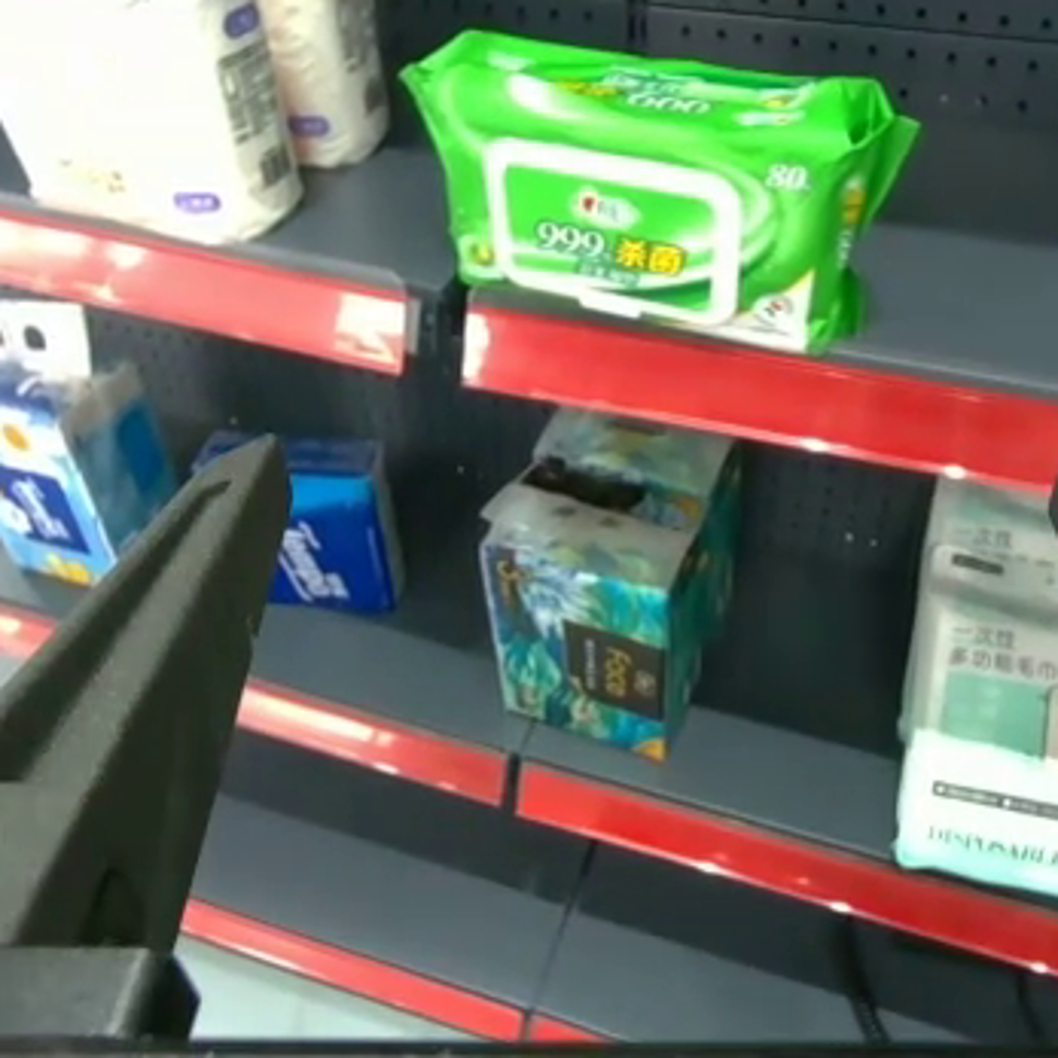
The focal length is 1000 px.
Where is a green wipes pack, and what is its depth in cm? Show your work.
Pixel: (650, 187)
Edge pixels: (444, 168), (868, 219)
Span in pixels = sqrt((868 - 444)**2 + (219 - 168)**2) = 427 px
Actual span ~ 20.0 cm
Depth = focal length * actual span / span in pixels = 1000 * 20.0 / 427 = 46.8 cm
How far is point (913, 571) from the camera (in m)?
0.938
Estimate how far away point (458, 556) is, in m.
1.023
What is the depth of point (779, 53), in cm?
67.8
